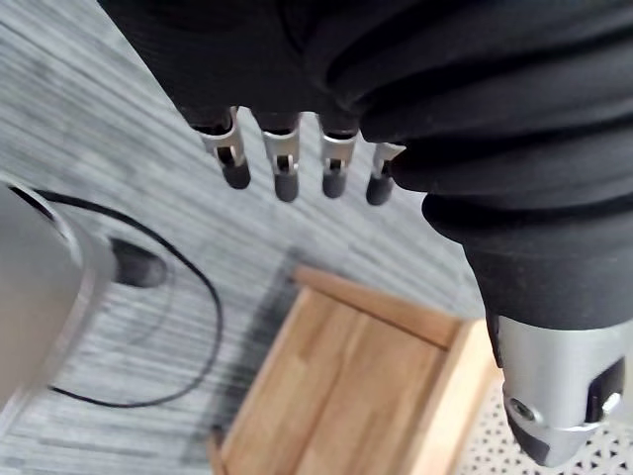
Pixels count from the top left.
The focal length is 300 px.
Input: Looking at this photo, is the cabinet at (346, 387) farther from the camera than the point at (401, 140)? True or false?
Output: true
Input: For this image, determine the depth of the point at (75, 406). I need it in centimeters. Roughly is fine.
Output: That's 52 cm.
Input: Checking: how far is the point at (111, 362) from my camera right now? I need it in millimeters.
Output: Estimated at 540 mm.
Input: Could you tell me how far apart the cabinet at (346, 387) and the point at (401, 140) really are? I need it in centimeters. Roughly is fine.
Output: 40 cm or so.
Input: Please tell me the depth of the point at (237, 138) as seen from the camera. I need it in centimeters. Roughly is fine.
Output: 13 cm, roughly.
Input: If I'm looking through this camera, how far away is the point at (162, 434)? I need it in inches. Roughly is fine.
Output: Looks like 24 in.
